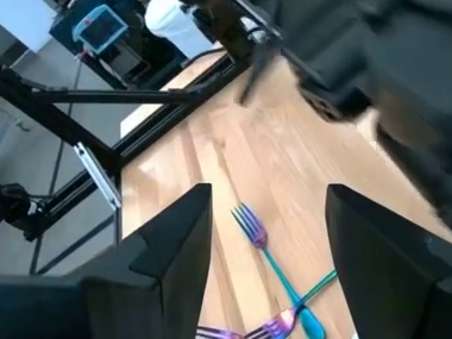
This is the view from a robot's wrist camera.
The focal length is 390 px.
(1) Which side should I shove the teal handle near (311, 324) from, right or left, so it slides out of the frame across the closer side edge?
Solution: Left.
(2) Swiping the teal handle near (311, 324) away from the gripper: left or right, from the camera's view?
Solution: Right.
